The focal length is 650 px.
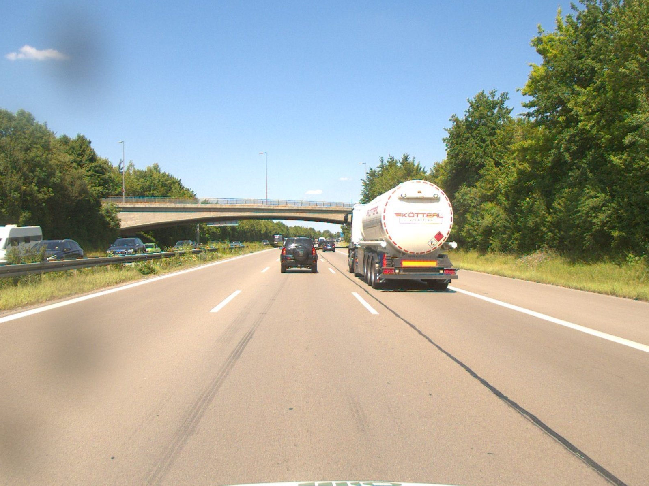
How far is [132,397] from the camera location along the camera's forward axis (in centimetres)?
630

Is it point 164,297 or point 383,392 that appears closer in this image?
point 383,392

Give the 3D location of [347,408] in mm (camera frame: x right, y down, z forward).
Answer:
(206, 1440, 5997)

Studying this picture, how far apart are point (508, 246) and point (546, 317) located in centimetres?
3219

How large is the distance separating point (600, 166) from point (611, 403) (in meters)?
30.1

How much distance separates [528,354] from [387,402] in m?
3.70

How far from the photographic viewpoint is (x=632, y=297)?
19.3 m

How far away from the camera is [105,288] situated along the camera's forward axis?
65.5 feet

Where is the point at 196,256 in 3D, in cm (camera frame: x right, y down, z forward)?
(-871, 88, 4426)

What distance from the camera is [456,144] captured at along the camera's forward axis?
183 ft

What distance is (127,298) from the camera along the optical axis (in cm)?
1658

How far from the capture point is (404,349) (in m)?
9.33

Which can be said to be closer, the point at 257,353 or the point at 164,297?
the point at 257,353

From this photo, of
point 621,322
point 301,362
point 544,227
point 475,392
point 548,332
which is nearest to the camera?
point 475,392

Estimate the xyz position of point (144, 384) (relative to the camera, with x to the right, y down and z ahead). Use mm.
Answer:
(-1910, 1431, 6940)

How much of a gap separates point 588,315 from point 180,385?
10076 mm

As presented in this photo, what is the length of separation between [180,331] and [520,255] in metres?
34.0

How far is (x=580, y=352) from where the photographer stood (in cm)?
924

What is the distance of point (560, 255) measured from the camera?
35274 millimetres

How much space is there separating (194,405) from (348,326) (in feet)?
19.4

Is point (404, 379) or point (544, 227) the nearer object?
point (404, 379)

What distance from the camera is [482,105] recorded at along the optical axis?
55.7 m

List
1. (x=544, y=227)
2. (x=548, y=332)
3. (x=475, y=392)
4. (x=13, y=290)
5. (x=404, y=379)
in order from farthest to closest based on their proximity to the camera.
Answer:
(x=544, y=227) > (x=13, y=290) > (x=548, y=332) > (x=404, y=379) > (x=475, y=392)
